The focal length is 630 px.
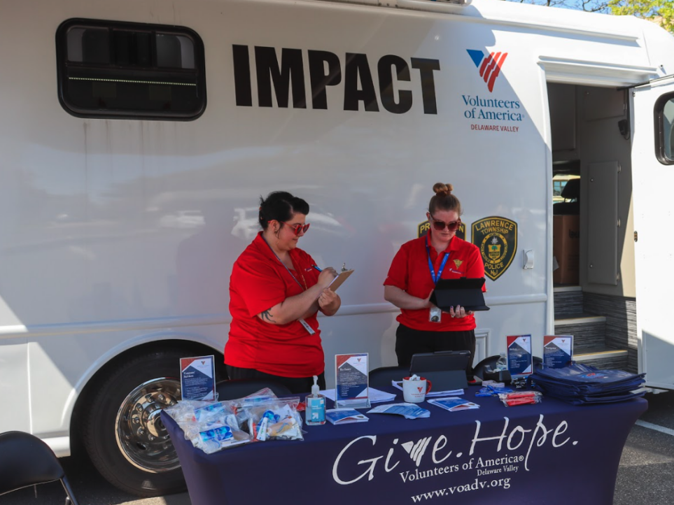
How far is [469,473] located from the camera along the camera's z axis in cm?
250

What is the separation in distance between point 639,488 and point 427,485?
2.03 m

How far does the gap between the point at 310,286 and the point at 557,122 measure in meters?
3.94

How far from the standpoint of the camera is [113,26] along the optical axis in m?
3.32

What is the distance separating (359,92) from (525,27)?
4.58 ft

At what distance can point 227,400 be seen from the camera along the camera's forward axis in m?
2.67

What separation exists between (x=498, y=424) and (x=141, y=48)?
260 cm

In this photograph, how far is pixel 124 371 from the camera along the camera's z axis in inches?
136

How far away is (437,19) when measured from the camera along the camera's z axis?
4.05m

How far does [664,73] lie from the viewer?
481cm

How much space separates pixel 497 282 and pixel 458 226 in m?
0.85

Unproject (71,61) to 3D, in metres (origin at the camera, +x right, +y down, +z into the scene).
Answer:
(-1.38, -0.99, 3.27)

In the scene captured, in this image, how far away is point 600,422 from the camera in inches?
106

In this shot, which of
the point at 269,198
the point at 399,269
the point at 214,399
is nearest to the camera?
the point at 214,399

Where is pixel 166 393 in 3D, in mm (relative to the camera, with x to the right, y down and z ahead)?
(-973, 807, 3600)

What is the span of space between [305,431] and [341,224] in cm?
169

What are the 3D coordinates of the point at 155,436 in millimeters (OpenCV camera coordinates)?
(-1041, 1055, 3611)

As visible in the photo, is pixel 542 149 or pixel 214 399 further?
pixel 542 149

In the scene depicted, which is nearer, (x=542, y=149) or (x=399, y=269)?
(x=399, y=269)

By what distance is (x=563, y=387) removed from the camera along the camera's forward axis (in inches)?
108

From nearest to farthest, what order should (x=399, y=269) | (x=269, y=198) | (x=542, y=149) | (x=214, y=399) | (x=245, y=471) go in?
1. (x=245, y=471)
2. (x=214, y=399)
3. (x=269, y=198)
4. (x=399, y=269)
5. (x=542, y=149)

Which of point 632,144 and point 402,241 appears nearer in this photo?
point 402,241

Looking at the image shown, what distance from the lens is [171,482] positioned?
365cm
